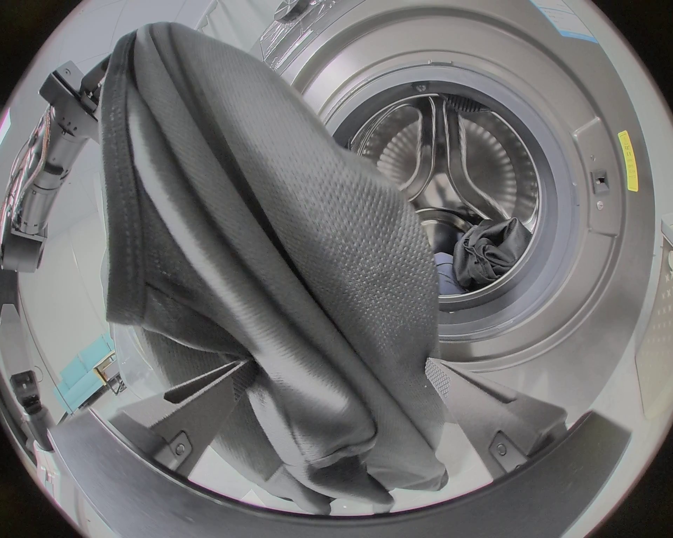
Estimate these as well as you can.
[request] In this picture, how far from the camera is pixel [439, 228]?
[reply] 43.0 centimetres
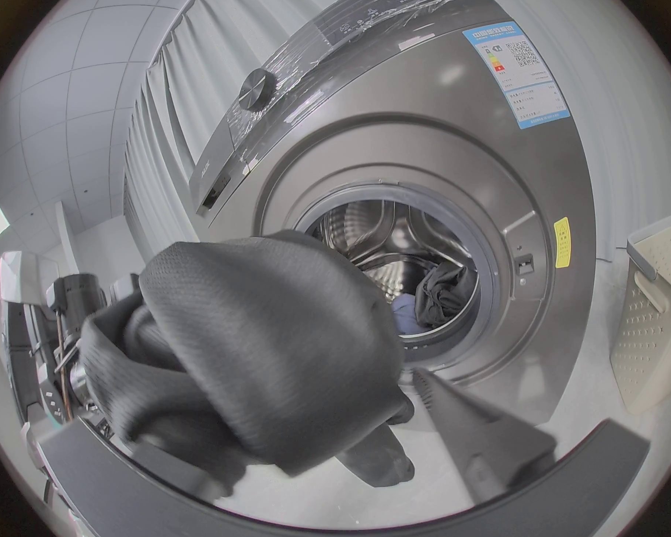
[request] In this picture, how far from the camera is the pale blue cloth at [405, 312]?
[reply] 41.4 centimetres
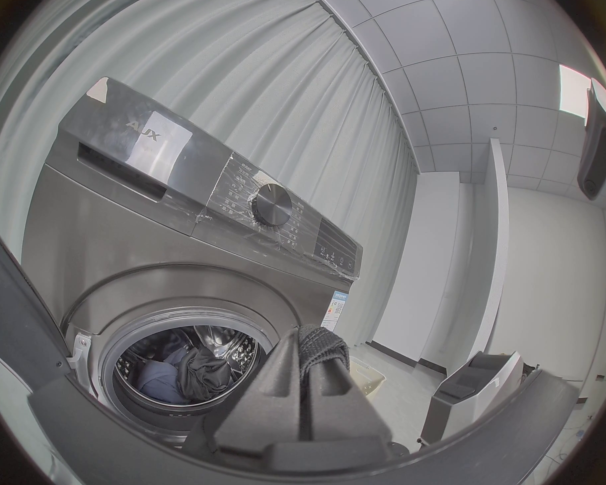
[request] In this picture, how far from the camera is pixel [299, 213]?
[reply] 27.9 centimetres
